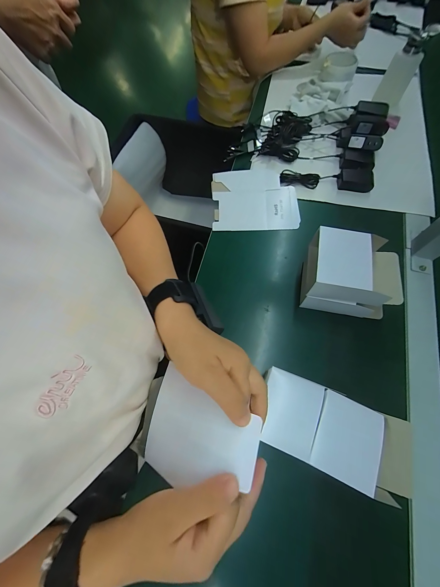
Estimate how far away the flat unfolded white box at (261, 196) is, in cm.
54.9
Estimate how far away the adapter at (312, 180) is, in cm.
55.3
